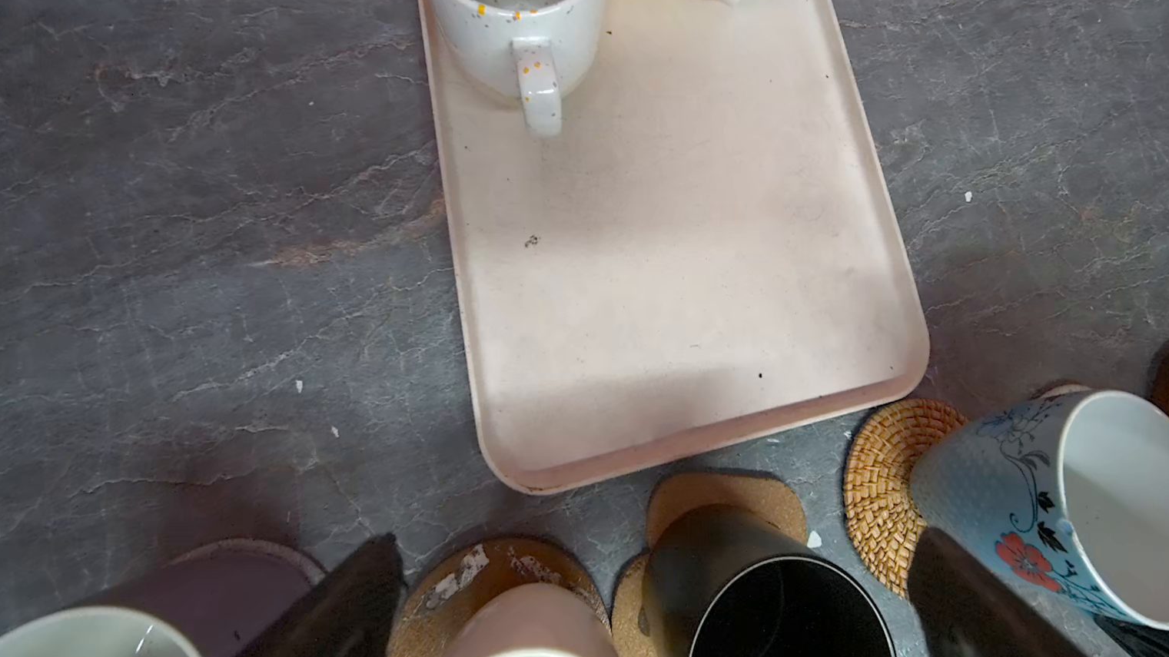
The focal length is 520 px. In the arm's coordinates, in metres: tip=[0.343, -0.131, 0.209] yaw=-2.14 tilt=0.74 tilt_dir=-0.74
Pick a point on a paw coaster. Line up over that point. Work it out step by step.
Paw coaster: at (712, 493)
Going straight down, the gripper lands at: (593, 465)
Error right in the picture ≈ 0.066 m
Error up in the picture ≈ -0.016 m
Picture right, in the arm's axes = (cos(yaw), sin(yaw)) = (cos(-2.14), sin(-2.14)) = (-0.539, -0.842)
Picture up, in the arm's axes = (-sin(yaw), cos(yaw)) = (0.842, -0.539)
Move = error right * picture right + error up * picture up = 0.066 * (-0.539, -0.842) + (-0.016) * (0.842, -0.539) = (-0.049, -0.047) m
Goal = tip + move = (0.343, -0.131) + (-0.049, -0.047) = (0.294, -0.178) m
Length of the move = sqrt((-0.049)^2 + (-0.047)^2) = 0.068 m
Lined up to begin with (within 0.02 m)? 0.068 >= 0.02, so no
